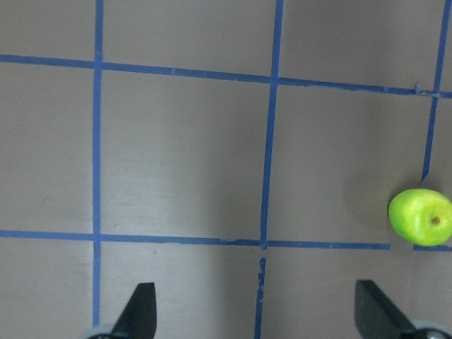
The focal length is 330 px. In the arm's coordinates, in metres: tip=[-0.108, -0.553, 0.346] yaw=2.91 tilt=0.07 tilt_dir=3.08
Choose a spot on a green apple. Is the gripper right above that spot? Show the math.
Green apple: pixel (419, 213)
Where the gripper would land: (222, 187)
Offset right in the picture ≈ 0.270 m
Offset up in the picture ≈ -0.037 m
Picture right, in the arm's axes = (cos(yaw), sin(yaw)) = (cos(2.91), sin(2.91)) = (-0.973, 0.230)
Picture up, in the arm's axes = (-sin(yaw), cos(yaw)) = (-0.230, -0.973)
Move = offset right × picture right + offset up × picture up = 0.270 × (-0.973, 0.230) + (-0.037) × (-0.230, -0.973) = (-0.254, 0.098) m
Goal = tip + move = (-0.108, -0.553) + (-0.254, 0.098) = (-0.362, -0.455) m
Length of the move = √((-0.254)² + 0.098²) = 0.272 m
Lined up (within 0.02 m)? 0.272 ≥ 0.02, so no
